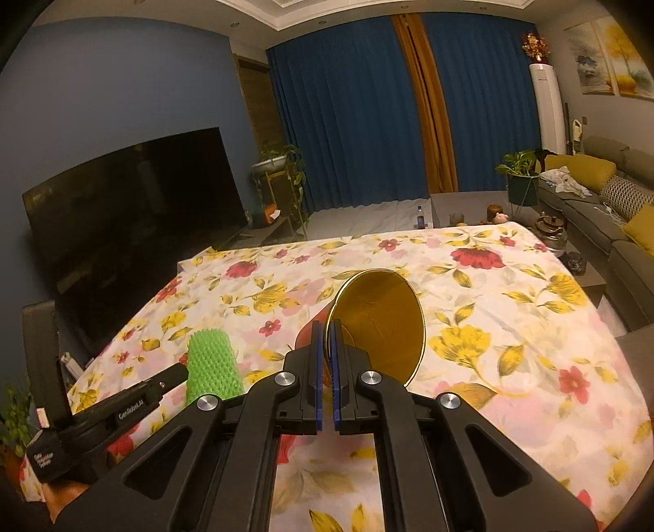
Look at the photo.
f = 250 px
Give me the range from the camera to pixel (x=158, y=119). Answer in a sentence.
The range from the camera to pixel (x=158, y=119) is 117.3 centimetres.
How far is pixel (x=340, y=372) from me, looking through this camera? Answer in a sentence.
Measured from the camera, pixel (x=340, y=372) is 8.6 centimetres away.
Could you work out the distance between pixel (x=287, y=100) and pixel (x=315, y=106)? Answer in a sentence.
Pixel (x=287, y=100) and pixel (x=315, y=106) sit about 38.3 centimetres from each other.
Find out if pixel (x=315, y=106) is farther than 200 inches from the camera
no
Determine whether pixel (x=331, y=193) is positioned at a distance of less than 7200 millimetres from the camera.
yes
